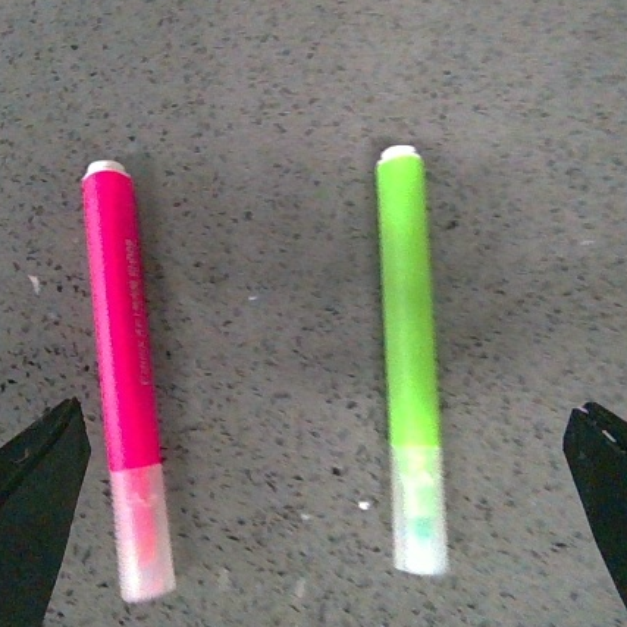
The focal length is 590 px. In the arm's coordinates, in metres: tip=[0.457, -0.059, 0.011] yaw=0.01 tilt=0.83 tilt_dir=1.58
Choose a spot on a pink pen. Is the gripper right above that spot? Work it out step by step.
Pink pen: at (122, 331)
Going straight down, the gripper lands at: (291, 441)
Gap right in the image: about -0.051 m
Gap up in the image: about 0.030 m
Image right, in the arm's axes = (cos(yaw), sin(yaw)) = (cos(0.01), sin(0.01)) = (1.000, 0.010)
Image up, in the arm's axes = (-sin(yaw), cos(yaw)) = (-0.010, 1.000)
Move = gap right * image right + gap up * image up = -0.051 * (1.000, 0.010) + 0.030 * (-0.010, 1.000) = (-0.051, 0.029) m
New position = tip + move = (0.457, -0.059) + (-0.051, 0.029) = (0.406, -0.030) m
Length of the move = sqrt((-0.051)^2 + 0.029^2) = 0.059 m
Lined up (within 0.02 m)? 0.059 >= 0.02, so no
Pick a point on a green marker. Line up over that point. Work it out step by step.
Green marker: at (419, 516)
Going straight down, the gripper lands at: (291, 441)
Gap right in the image: about 0.037 m
Gap up in the image: about -0.021 m
Image right, in the arm's axes = (cos(yaw), sin(yaw)) = (cos(0.01), sin(0.01)) = (1.000, 0.010)
Image up, in the arm's axes = (-sin(yaw), cos(yaw)) = (-0.010, 1.000)
Move = gap right * image right + gap up * image up = 0.037 * (1.000, 0.010) + (-0.021) * (-0.010, 1.000) = (0.037, -0.021) m
New position = tip + move = (0.457, -0.059) + (0.037, -0.021) = (0.494, -0.080) m
Length of the move = sqrt(0.037^2 + (-0.021)^2) = 0.043 m
Lined up before the move (within 0.02 m)? 0.043 >= 0.02, so no
